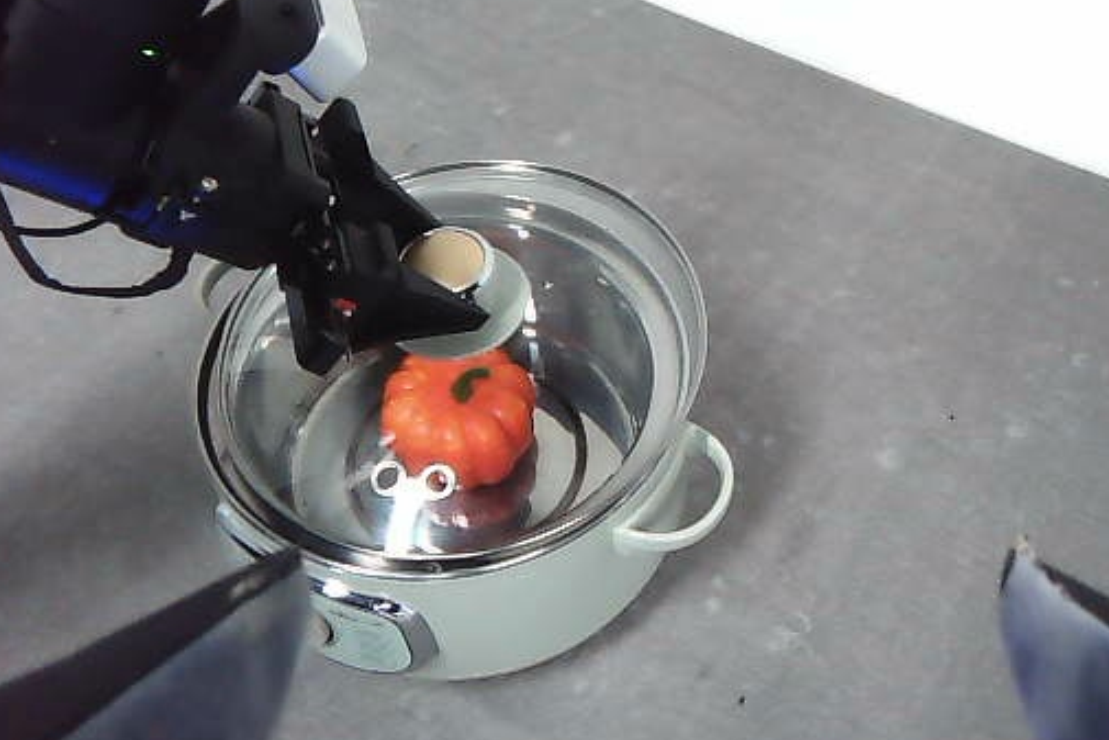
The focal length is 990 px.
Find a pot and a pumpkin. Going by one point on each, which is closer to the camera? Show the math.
Pot: at (449, 582), depth ~ 41.9 cm
Pumpkin: at (457, 413), depth ~ 50.1 cm
Compare the depths: 41.9 < 50.1
Closer: pot
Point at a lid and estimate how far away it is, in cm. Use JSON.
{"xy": [585, 277], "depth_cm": 54.6}
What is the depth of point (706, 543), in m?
0.58
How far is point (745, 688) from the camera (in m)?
0.53
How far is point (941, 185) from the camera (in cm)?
77.4
